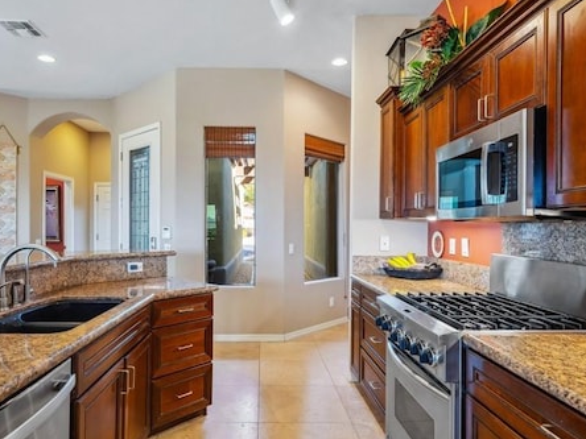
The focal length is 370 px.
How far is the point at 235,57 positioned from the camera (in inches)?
157

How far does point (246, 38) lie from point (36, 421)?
3.52 metres

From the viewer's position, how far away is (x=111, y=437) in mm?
1626

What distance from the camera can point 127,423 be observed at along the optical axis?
181cm

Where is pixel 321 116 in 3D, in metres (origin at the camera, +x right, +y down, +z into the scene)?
(0.34, -1.30, 4.71)

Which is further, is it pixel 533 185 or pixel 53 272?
pixel 53 272

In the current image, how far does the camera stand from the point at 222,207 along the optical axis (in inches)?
170

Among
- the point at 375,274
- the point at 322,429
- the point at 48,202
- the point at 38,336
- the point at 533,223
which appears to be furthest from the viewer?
the point at 48,202

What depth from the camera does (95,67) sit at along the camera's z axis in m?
4.18

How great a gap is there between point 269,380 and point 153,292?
4.81ft

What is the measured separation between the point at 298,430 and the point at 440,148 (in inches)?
79.4

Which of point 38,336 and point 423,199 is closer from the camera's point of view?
point 38,336

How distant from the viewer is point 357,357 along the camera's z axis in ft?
9.93

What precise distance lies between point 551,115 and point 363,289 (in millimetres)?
1672

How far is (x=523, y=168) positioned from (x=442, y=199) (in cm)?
74

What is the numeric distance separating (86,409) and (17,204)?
486 centimetres

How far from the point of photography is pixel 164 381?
7.32 feet

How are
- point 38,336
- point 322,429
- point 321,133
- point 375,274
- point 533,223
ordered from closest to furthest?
point 38,336, point 533,223, point 322,429, point 375,274, point 321,133

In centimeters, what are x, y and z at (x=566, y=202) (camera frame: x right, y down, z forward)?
(101, -6, 144)

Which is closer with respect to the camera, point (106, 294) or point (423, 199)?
point (106, 294)

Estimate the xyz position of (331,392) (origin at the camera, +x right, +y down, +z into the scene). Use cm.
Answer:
(30, 139, 296)

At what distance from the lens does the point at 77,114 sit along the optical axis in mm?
5202

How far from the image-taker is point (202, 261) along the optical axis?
4.12 m
